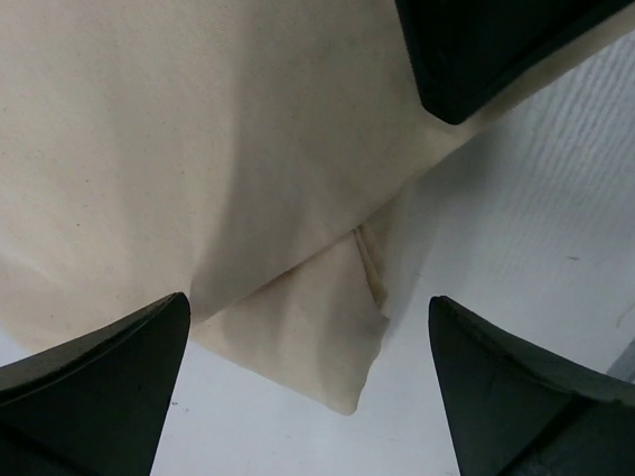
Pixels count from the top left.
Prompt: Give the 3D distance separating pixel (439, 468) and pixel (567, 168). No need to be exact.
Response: 8 in

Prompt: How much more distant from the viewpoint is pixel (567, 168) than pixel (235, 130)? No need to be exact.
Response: 1 in

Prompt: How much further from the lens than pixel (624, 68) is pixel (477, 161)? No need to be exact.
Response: 1 in

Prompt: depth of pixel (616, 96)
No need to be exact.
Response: 6 in

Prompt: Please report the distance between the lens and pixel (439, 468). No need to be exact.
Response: 11 in

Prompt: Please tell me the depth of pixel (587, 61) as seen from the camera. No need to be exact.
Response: 6 in

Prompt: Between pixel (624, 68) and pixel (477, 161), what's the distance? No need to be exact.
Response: 2 in

